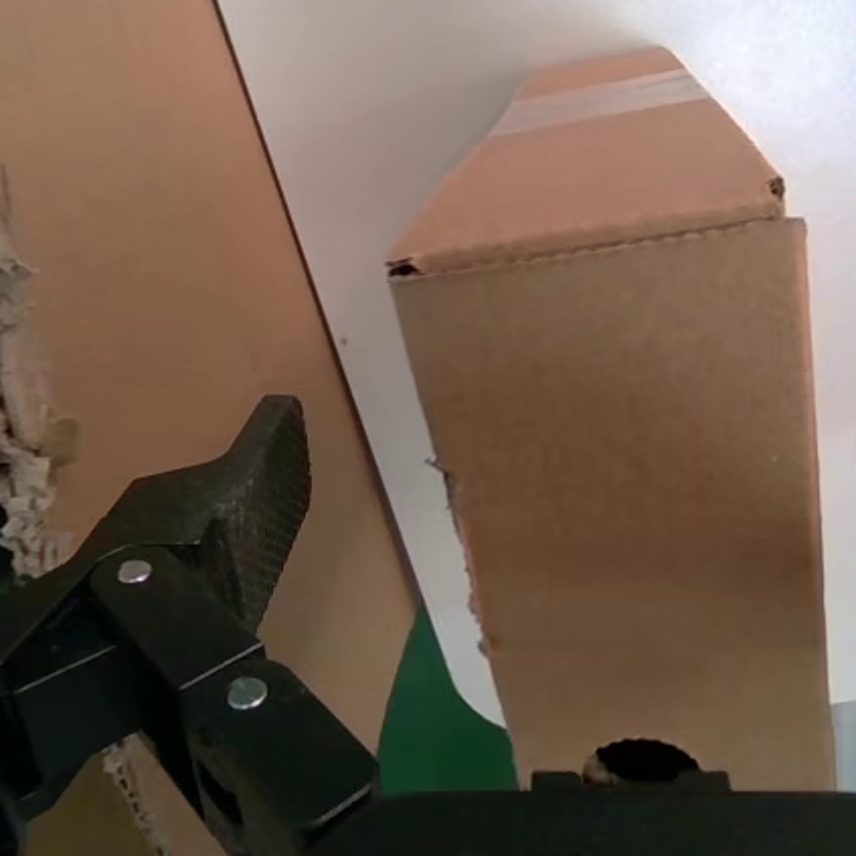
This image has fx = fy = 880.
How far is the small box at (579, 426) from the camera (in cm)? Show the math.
Actual size ~ 5.1 cm
Edges: (430, 435), (814, 414)
Size in the image = sqrt((814 - 430)**2 + (435 - 414)**2) = 385 px
Distance from the camera = focal length * actual size / size in the image = 880 * 5.1 / 385 = 11.7 cm
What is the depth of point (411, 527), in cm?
45.9
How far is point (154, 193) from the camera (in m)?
0.270
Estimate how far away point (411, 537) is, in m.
0.462
